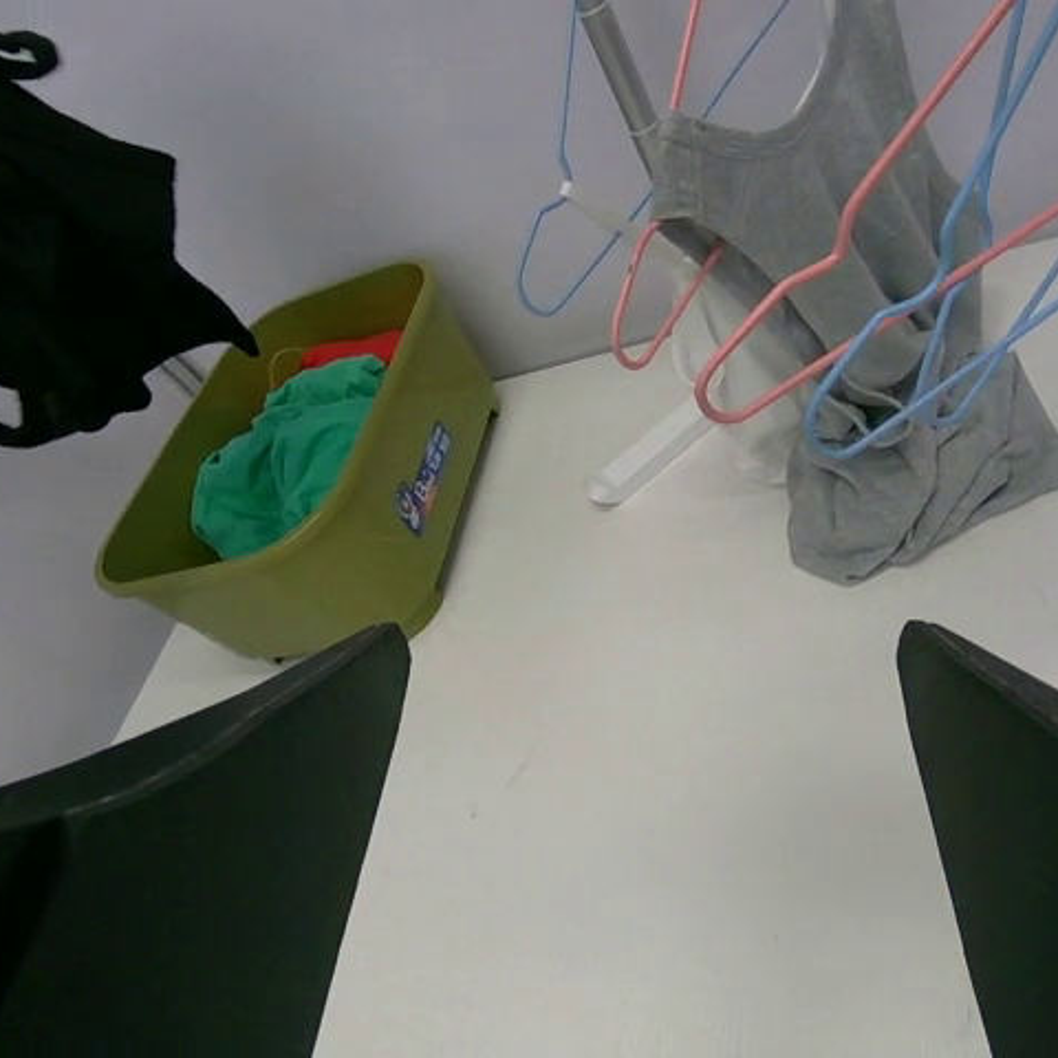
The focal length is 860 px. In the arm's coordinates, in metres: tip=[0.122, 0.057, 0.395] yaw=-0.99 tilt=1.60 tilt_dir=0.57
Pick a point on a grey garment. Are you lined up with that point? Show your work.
Grey garment: pixel (765, 192)
Spot straight below the gripper: (966, 1056)
Gap right in the image ≈ 0.017 m, after correcting for the viewing angle (in raw pixels, the point is left of the landing spot)
Gap up in the image ≈ 0.355 m
Image right, in the arm's axes = (cos(yaw), sin(yaw)) = (cos(-0.99), sin(-0.99)) = (0.549, -0.836)
Image up, in the arm's axes = (-sin(yaw), cos(yaw)) = (0.836, 0.549)
Move = gap right × image right + gap up × image up = 0.017 × (0.549, -0.836) + 0.355 × (0.836, 0.549) = (0.306, 0.181) m
Target = tip + move = (0.122, 0.057) + (0.306, 0.181) = (0.428, 0.238) m
Distance to move = √(0.306² + 0.181²) = 0.356 m
Lined up (within 0.02 m)? 0.356 ≥ 0.02, so no
